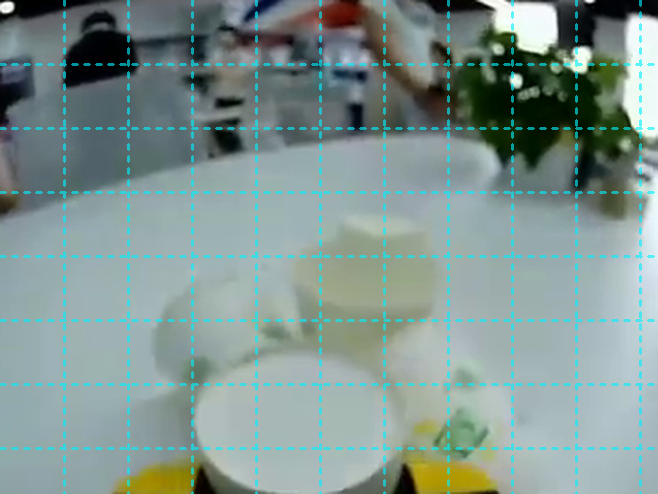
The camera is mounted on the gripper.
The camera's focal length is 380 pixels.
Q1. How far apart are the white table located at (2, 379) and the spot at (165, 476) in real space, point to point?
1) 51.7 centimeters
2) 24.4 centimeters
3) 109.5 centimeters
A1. 2

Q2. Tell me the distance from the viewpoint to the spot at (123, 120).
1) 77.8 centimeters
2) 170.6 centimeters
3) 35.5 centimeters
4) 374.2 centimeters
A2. 1

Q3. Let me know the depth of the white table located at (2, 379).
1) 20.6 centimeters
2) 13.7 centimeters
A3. 1

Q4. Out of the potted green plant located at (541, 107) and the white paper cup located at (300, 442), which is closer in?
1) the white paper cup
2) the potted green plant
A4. 1

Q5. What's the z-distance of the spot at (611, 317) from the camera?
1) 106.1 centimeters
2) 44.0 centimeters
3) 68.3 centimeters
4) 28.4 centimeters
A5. 4

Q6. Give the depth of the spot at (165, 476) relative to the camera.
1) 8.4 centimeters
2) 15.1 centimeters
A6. 1

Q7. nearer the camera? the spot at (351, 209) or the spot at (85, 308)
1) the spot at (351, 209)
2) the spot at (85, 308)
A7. 2

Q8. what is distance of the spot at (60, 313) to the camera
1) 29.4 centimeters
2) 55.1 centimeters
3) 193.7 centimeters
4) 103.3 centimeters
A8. 1

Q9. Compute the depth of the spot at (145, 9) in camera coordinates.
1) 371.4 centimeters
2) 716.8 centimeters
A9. 1

